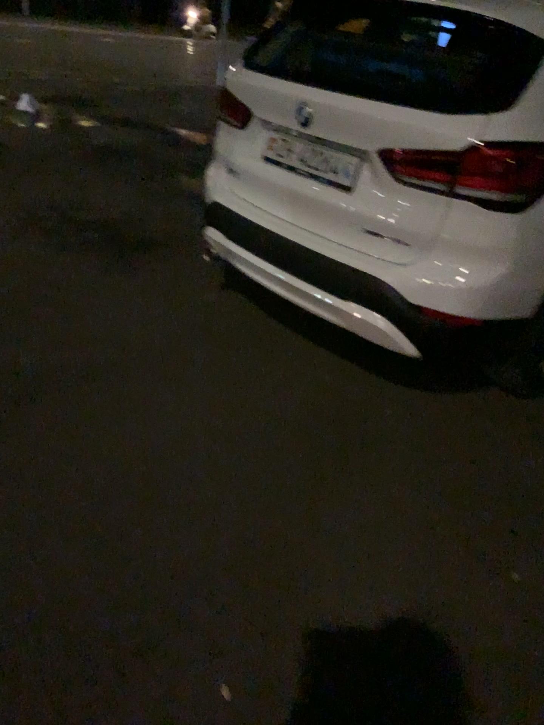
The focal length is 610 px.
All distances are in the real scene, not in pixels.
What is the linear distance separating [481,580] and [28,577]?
1.23m

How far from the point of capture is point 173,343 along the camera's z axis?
8.83ft

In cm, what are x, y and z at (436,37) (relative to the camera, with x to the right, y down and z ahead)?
(62, -120, 229)

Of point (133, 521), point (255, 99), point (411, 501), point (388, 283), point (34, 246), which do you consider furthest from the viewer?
point (34, 246)

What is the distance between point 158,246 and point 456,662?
2.88m

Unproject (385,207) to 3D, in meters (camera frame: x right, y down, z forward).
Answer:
(0.41, -0.53, 2.17)

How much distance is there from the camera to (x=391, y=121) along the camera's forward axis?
6.66 feet

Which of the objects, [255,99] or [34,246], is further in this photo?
[34,246]

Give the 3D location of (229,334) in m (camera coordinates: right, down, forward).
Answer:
(-0.19, -0.10, 2.84)

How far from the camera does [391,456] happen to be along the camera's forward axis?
7.17 feet

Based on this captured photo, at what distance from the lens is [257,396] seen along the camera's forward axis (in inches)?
94.9

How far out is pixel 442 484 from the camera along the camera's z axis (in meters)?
2.08

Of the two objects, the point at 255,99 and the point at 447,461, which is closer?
the point at 447,461

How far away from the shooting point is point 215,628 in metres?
1.48

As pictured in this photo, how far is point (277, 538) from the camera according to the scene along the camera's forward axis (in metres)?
1.77

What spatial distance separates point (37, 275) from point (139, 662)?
2.25m

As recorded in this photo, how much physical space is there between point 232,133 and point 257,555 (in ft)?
6.35

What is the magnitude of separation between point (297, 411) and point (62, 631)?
119 centimetres

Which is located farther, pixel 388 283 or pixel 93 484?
pixel 388 283

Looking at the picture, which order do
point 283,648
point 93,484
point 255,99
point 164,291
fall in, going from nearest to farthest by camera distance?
point 283,648 → point 93,484 → point 255,99 → point 164,291

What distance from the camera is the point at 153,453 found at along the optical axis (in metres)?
2.03

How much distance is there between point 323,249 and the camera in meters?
2.37

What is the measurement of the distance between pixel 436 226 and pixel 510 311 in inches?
15.1
